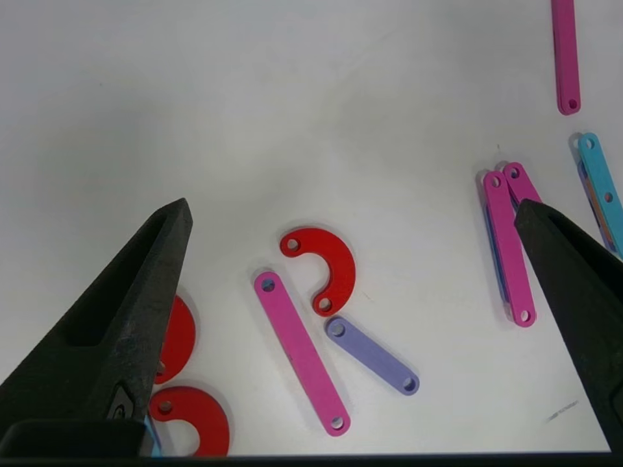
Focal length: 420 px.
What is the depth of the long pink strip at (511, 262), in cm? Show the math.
True span ≈ 13.0 cm
Endpoints: (492, 172), (525, 326)
Span in pixels = sqrt((525 - 492)^2 + (326 - 172)^2) = 157 px
Distance = focal length * true span / span in pixels = 420 * 13.0 / 157 = 34.8 cm
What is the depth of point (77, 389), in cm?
6.7
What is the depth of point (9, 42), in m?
0.287
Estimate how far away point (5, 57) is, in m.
0.285
